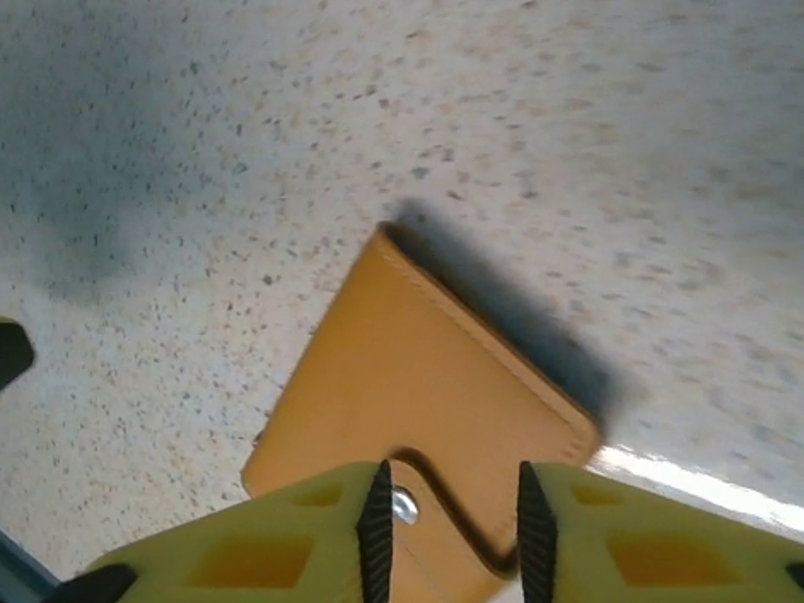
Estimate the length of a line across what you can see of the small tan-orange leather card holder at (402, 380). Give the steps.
True span ≈ 7.8 cm
Edge pixels: (308, 346), (515, 557)
Apparent span = √((515 − 308)² + (557 − 346)²) = 296 px
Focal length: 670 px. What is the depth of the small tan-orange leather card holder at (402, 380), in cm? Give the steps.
Distance = focal length × true span ÷ apparent span = 670 × 7.8 ÷ 296 = 17.7 cm
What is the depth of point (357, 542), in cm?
6.8
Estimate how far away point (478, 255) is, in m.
0.167
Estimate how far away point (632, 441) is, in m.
0.151
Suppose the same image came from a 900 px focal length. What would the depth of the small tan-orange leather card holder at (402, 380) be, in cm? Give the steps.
Distance = focal length × true span ÷ apparent span = 900 × 7.8 ÷ 296 = 23.7 cm
